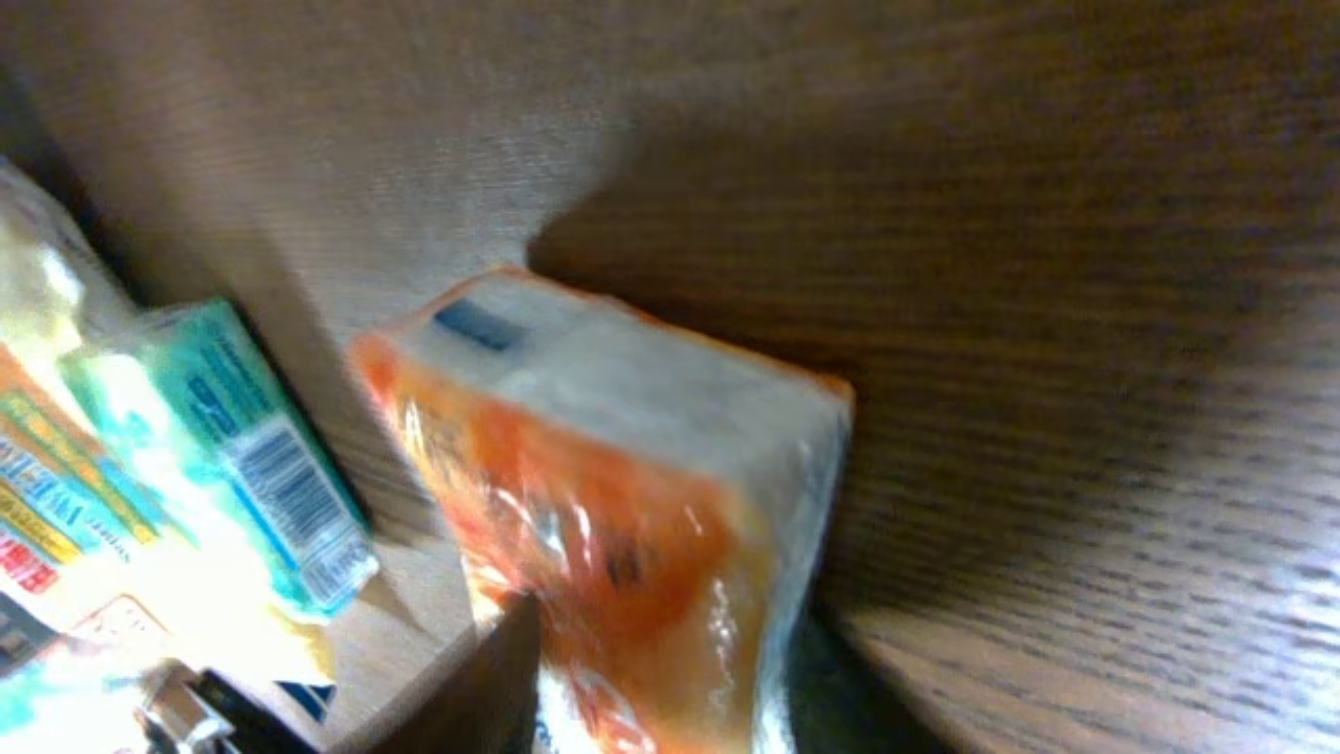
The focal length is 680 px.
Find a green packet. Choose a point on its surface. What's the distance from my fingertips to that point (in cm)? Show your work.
Where the fingertips would meet: pixel (662, 624), depth ≈ 9.5 cm
Green packet: pixel (174, 386), depth ≈ 13.6 cm
Ahead = object depth − fingertip depth = 13.6 − 9.5 = 4.1 cm
Right of the fingertips ≈ -9.8 cm
Down from the fingertips ≈ -3.2 cm
Distance = √(ahead² + right² + down²) = √(4.1² + (-9.8)² + (-3.2)²) = 11.1 cm
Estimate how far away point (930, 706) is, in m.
0.092
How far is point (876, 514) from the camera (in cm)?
8.0
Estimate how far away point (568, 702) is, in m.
0.088
